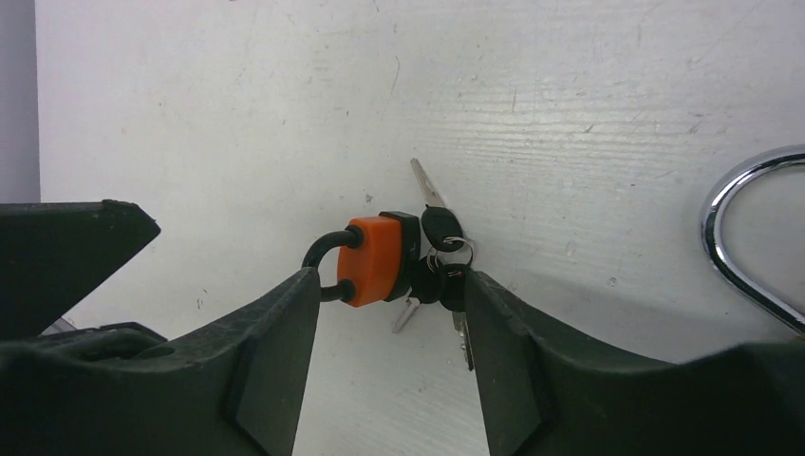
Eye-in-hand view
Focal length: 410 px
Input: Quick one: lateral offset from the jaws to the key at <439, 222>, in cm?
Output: Right 2.3 centimetres
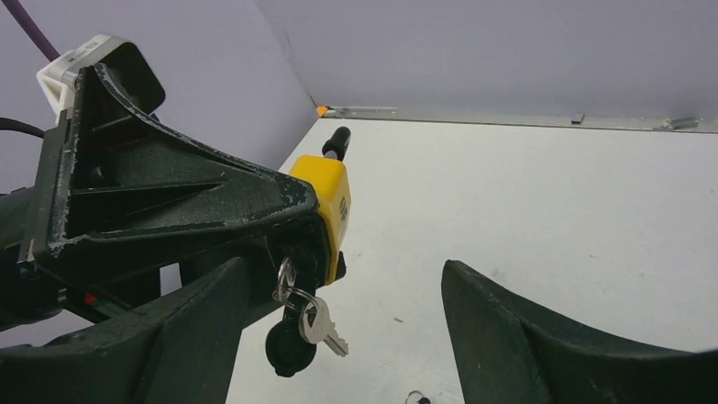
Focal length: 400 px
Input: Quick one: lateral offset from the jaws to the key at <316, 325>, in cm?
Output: Left 1.2 centimetres
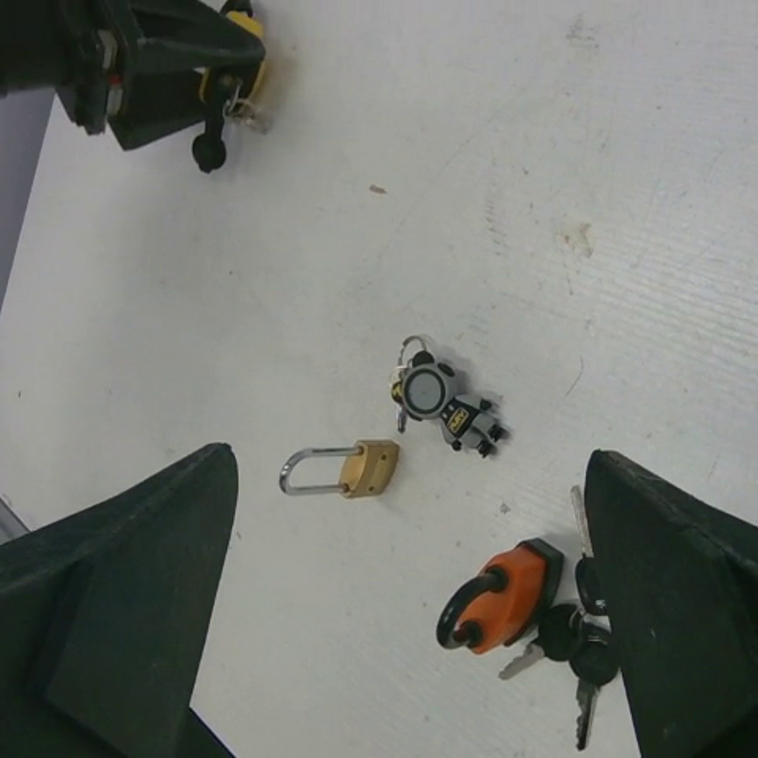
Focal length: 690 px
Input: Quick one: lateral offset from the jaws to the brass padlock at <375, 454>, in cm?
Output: Left 2.1 centimetres
